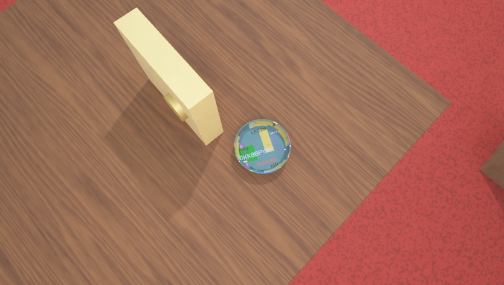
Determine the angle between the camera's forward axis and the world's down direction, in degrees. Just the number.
17

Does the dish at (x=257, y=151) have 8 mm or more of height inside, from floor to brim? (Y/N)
Y.

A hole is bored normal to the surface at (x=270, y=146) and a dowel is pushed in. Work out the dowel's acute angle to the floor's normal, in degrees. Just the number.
0

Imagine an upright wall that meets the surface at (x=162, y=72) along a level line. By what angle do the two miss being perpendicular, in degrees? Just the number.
1

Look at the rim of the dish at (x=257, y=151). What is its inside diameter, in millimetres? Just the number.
90

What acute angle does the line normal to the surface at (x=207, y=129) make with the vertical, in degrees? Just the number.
90

